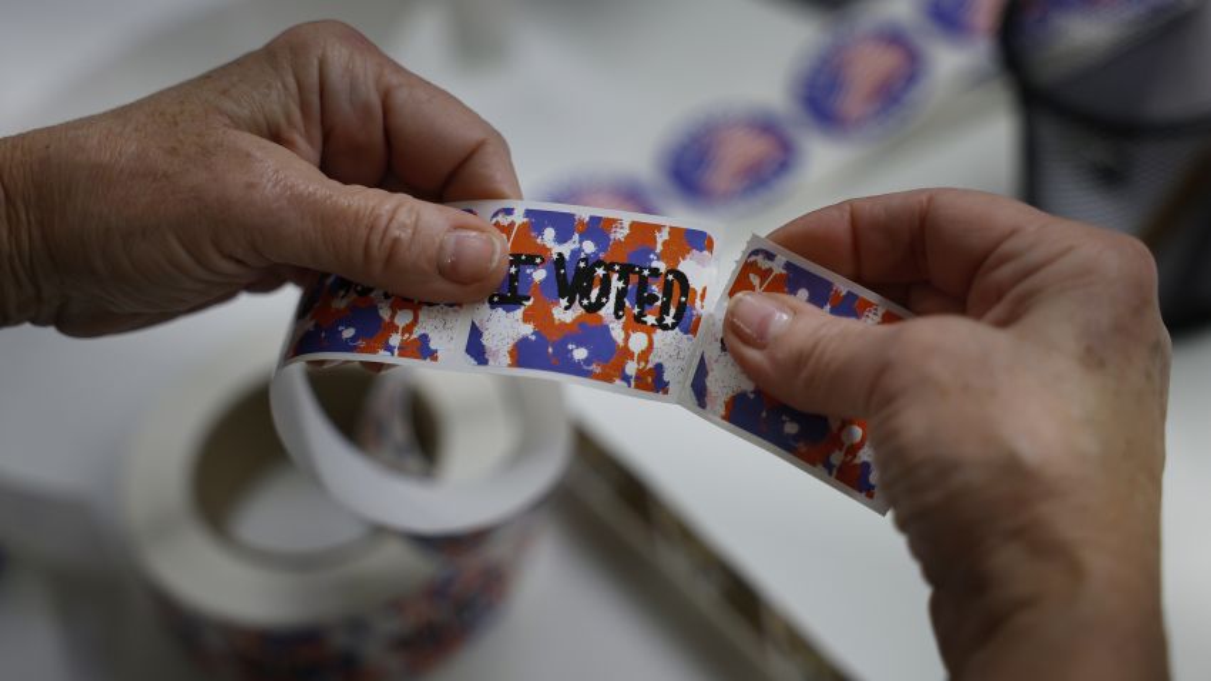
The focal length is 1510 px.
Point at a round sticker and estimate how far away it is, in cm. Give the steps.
Position in the image: (731, 157)
Edges: (667, 173), (795, 143)
Apparent span = sqrt((795 - 667)^2 + (173 - 143)^2) = 131 px
Actual span: about 4.8 cm
Depth = focal length * actual span / apparent span = 1510 * 4.8 / 131 = 55.3 cm
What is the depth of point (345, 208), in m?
0.312
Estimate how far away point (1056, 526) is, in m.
0.272
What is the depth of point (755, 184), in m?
0.537
